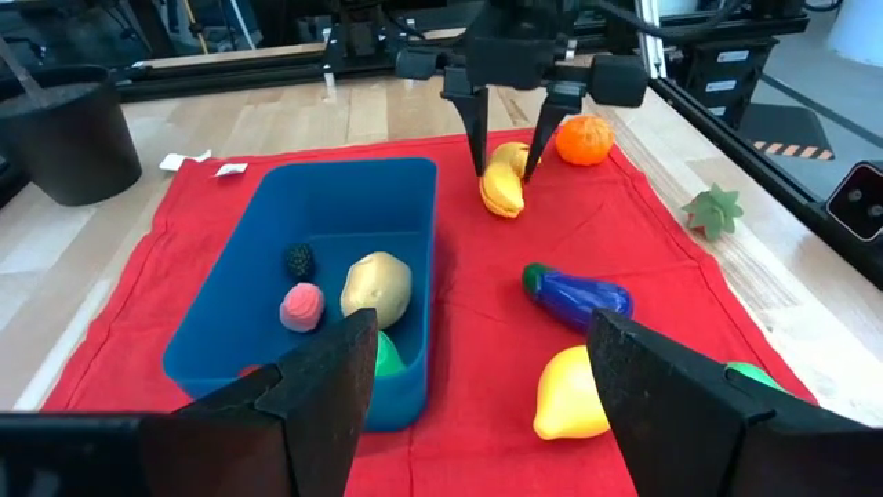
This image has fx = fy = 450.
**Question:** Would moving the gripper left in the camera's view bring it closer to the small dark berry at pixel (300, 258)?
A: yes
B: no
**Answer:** A

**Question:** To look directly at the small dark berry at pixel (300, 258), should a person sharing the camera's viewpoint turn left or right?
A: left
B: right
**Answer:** A

